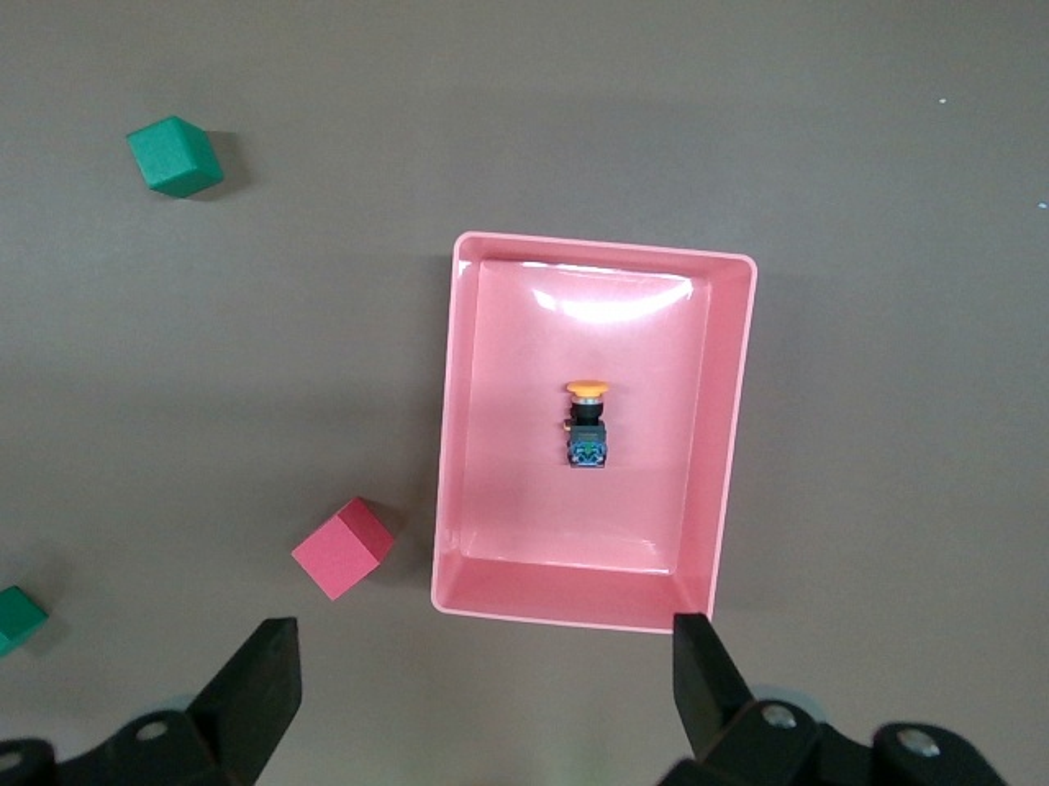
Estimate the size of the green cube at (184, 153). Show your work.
Real size ≈ 6.4 cm
Endpoints: (141, 172), (209, 143)
Apparent size = √((209 - 141)² + (172 - 143)²) = 74 px
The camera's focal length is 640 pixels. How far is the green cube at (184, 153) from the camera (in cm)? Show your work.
Depth = focal length · real size / apparent size = 640 · 6.4 / 74 = 55.4 cm
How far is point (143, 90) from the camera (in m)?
0.587
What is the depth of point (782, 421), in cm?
60.9
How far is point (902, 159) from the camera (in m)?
0.572
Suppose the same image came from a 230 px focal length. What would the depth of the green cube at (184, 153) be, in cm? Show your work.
Depth = focal length · real size / apparent size = 230 · 6.4 / 74 = 19.9 cm
